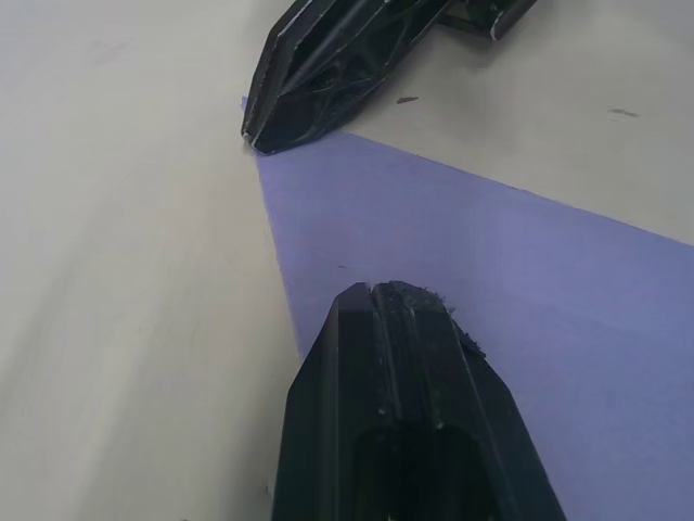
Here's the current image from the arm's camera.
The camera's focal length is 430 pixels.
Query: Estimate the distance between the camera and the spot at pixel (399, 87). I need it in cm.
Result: 13.2 cm.
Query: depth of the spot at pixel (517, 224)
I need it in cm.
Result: 10.7 cm.
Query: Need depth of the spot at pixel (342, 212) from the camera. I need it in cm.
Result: 11.1 cm.
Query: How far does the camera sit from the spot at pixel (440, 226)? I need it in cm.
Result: 10.8 cm.
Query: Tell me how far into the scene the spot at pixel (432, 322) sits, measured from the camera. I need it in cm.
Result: 7.0 cm.
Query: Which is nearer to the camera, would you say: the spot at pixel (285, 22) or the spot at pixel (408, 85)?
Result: The spot at pixel (285, 22).
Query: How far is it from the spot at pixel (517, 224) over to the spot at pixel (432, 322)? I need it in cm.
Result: 5.1 cm.
